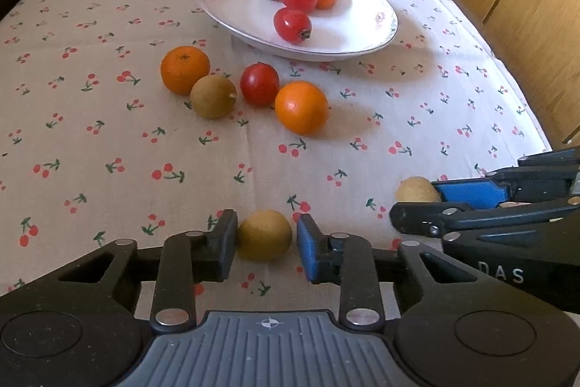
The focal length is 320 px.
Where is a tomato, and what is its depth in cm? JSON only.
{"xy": [259, 84], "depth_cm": 21.0}
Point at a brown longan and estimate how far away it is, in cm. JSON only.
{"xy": [213, 96], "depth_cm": 19.5}
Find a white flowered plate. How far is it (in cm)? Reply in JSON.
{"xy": [236, 3], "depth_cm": 28.4}
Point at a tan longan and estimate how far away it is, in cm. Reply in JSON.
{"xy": [264, 235], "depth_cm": 14.2}
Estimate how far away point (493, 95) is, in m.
0.283
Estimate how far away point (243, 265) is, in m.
0.159
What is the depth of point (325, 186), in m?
0.196
